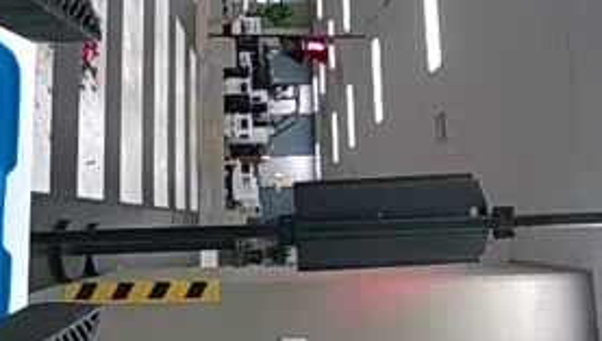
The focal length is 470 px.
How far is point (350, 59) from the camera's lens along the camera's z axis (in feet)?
25.943

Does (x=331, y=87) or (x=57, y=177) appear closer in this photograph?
(x=57, y=177)

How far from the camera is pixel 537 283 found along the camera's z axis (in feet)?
8.058

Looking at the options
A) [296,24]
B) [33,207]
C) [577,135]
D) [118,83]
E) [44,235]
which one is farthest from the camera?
[296,24]

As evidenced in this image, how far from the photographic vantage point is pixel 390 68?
626.0 cm

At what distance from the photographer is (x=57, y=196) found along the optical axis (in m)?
2.328

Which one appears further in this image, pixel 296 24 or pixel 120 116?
pixel 296 24

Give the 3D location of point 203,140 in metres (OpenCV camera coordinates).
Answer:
(-1.534, -0.475, 7.282)

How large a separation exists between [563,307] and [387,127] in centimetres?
420.9

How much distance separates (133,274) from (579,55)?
2.686 metres

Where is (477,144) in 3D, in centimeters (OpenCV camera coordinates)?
(139.7, -20.9, 385.5)

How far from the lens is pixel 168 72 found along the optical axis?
4.874 metres

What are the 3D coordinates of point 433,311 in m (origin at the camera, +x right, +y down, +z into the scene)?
(0.664, 0.714, 2.425)

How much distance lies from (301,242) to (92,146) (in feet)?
5.588

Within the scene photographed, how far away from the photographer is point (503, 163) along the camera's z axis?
3438mm

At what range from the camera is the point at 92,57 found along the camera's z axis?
9.269 feet

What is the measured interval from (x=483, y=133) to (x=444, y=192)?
83.72 inches

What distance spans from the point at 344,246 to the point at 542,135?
6.022ft

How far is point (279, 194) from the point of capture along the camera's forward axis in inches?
370.79

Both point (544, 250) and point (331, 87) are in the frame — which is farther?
point (331, 87)

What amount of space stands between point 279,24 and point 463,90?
5.001 meters

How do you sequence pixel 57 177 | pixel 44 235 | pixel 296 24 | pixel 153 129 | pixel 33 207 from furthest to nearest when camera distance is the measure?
pixel 296 24 > pixel 153 129 > pixel 57 177 > pixel 33 207 > pixel 44 235

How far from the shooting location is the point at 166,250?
1.754 meters
